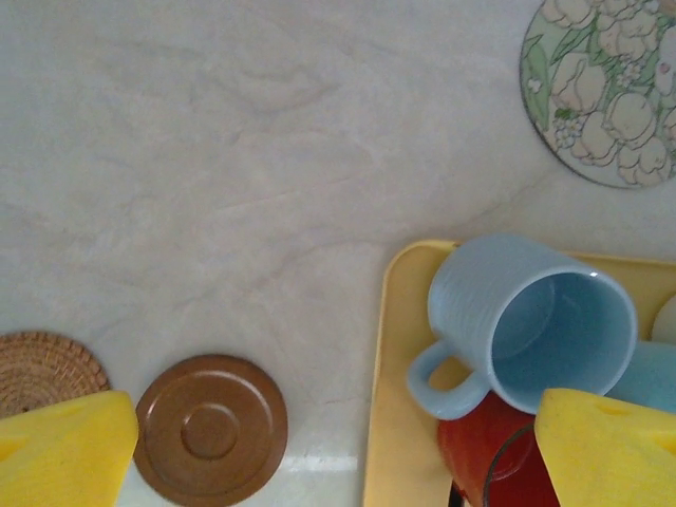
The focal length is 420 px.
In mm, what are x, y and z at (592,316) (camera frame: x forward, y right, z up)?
(262, 166, -39)

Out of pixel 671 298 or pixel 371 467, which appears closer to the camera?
pixel 371 467

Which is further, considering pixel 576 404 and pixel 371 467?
pixel 371 467

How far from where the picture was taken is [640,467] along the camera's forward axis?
0.063 m

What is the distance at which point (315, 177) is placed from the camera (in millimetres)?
307

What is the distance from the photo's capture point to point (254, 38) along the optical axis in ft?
0.983

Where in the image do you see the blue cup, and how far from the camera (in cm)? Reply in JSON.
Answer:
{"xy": [528, 322], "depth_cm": 31.2}

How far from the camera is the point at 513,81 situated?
324mm

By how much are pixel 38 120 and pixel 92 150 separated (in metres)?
0.040

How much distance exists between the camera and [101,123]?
0.948 feet

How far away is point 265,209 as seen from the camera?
0.996 ft

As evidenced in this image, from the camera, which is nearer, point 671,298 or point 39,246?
point 39,246

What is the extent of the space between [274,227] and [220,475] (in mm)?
183

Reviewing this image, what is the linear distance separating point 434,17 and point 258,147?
0.168 m

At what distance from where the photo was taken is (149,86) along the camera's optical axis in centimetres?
29.2

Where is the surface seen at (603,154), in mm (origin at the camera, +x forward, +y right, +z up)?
(333, 220, 81)

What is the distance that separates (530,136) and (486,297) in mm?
163

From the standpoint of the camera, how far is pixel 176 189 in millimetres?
296
